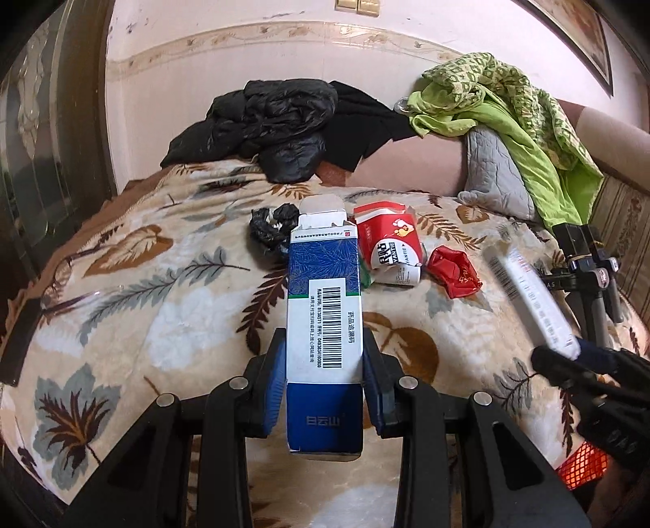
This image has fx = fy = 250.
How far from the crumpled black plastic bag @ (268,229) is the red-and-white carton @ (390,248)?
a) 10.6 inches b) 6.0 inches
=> b) 6.0 inches
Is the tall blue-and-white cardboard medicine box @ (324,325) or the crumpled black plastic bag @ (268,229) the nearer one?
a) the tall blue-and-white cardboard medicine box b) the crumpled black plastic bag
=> a) the tall blue-and-white cardboard medicine box
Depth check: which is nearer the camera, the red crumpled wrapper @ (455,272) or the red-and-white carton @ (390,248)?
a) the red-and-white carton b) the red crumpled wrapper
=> a) the red-and-white carton
